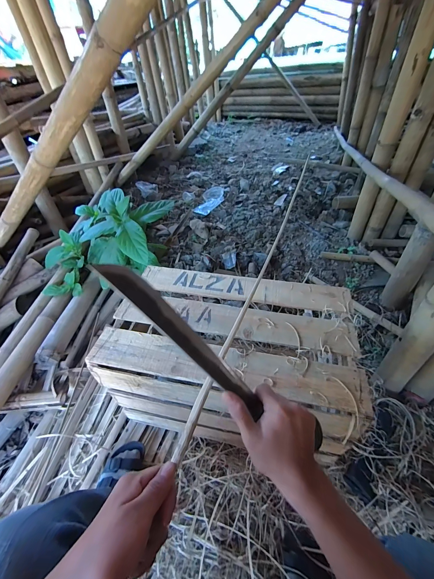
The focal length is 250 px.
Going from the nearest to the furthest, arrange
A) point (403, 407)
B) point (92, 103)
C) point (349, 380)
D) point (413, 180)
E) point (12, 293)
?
point (349, 380)
point (92, 103)
point (403, 407)
point (12, 293)
point (413, 180)

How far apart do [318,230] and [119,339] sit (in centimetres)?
138.7

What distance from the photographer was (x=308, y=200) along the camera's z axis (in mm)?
1751

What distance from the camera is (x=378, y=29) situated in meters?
1.559

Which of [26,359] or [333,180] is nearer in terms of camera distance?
[26,359]

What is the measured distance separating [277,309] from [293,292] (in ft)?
1.526

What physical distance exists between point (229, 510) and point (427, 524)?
0.420 meters

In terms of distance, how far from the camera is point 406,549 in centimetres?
29.3

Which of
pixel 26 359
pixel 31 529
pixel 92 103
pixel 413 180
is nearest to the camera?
pixel 31 529

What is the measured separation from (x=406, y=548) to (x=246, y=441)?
8.78 inches

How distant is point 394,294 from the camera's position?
3.548 feet

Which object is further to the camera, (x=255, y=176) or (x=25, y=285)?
(x=255, y=176)

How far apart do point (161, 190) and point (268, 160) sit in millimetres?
1180

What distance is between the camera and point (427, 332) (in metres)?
0.627

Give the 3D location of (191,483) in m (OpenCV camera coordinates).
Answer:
(-0.070, 0.525, 0.678)

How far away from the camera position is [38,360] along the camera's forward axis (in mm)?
861

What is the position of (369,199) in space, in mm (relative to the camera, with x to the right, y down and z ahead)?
(808, -479, 1328)

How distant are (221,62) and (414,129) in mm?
910

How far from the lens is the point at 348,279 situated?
48.66 inches

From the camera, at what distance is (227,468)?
67.8cm

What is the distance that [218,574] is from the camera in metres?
0.530

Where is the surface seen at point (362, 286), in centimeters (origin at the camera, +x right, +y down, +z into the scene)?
(70.4, -1.4, 120.8)
